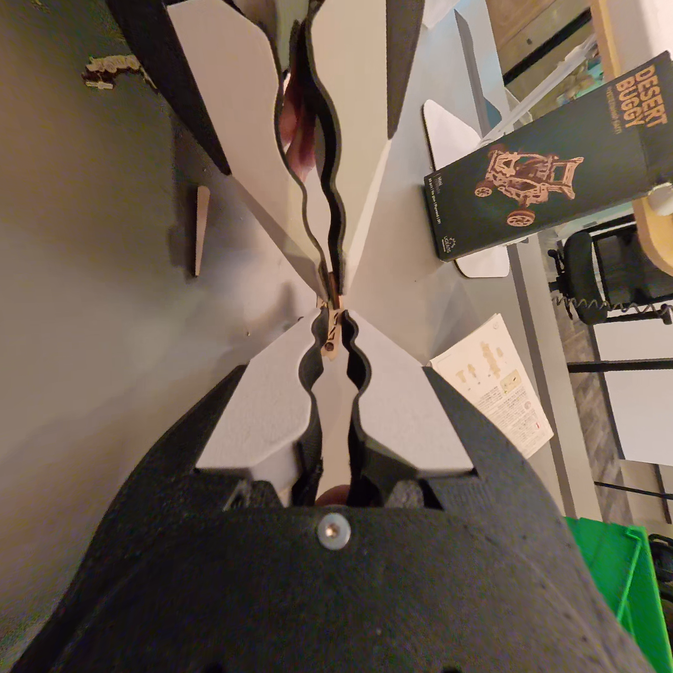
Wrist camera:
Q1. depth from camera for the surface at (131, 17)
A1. Looking through the camera, the surface at (131, 17) is about 3.0 in away.

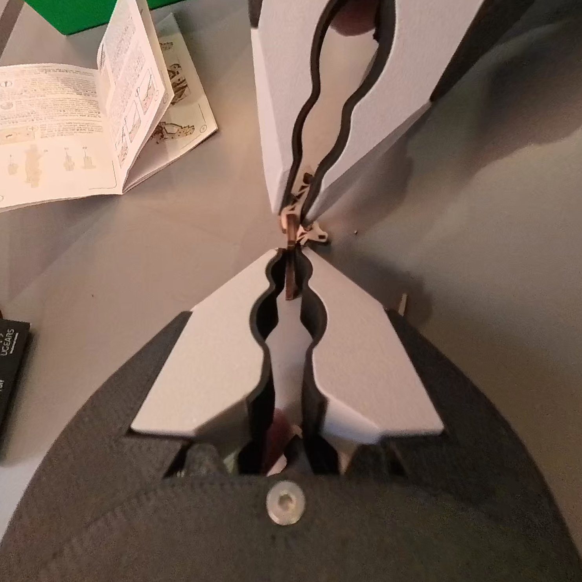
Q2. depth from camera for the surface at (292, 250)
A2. Looking through the camera, the surface at (292, 250) is about 5.2 in away.

